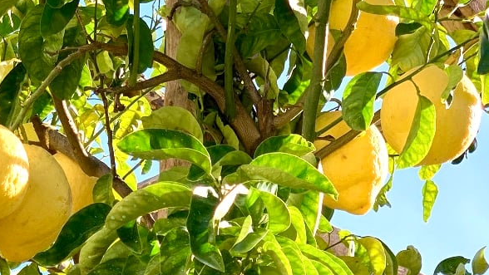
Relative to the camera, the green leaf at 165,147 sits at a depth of 115.2 centimeters.
